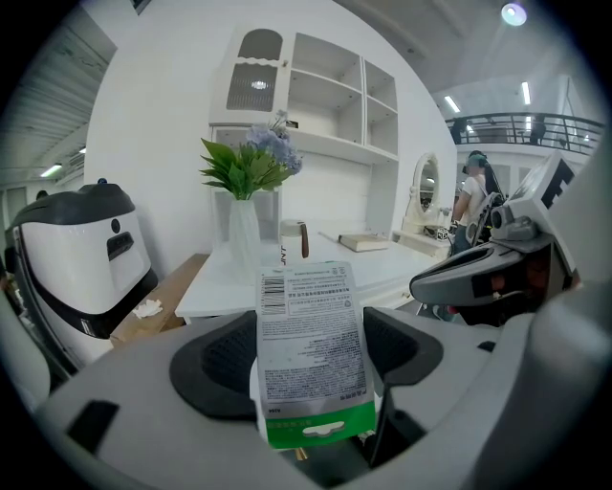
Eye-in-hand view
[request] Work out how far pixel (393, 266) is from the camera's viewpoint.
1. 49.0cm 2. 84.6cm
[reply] 1
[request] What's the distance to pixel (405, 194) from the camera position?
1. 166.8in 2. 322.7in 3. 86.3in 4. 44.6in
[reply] 4
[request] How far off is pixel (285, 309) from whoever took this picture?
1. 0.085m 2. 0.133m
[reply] 1
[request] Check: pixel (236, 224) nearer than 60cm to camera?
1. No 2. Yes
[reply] 2
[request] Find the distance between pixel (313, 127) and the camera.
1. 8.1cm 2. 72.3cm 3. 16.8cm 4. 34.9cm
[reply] 2
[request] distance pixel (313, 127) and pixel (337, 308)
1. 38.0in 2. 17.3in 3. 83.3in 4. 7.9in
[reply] 1
